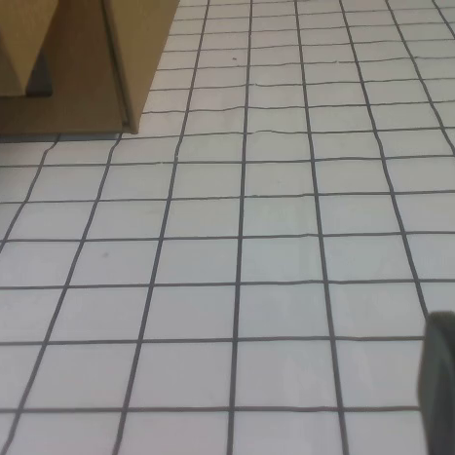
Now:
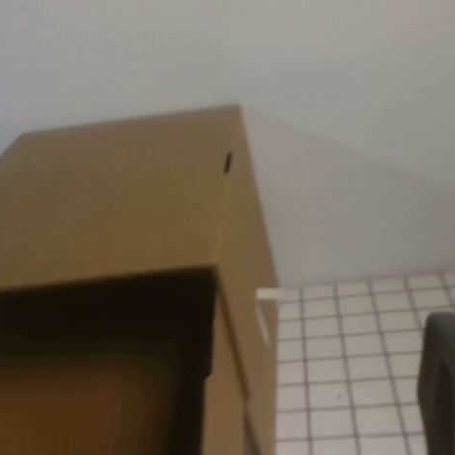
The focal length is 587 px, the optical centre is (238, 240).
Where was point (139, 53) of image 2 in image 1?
out of view
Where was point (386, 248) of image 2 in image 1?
out of view
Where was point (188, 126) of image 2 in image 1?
out of view
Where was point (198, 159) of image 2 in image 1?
out of view
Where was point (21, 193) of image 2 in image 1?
out of view
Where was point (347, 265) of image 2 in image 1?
out of view
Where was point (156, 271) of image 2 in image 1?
out of view
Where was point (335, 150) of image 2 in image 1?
out of view
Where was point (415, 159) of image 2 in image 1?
out of view
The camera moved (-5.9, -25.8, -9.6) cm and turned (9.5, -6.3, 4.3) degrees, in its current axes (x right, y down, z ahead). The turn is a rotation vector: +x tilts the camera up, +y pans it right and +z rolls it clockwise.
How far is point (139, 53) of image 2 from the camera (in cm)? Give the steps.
Same point in image 1: out of view, so can't triangulate
Depth: about 67.5 cm
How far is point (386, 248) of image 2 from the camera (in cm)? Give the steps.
Same point in image 1: out of view, so can't triangulate
Depth: about 80.8 cm
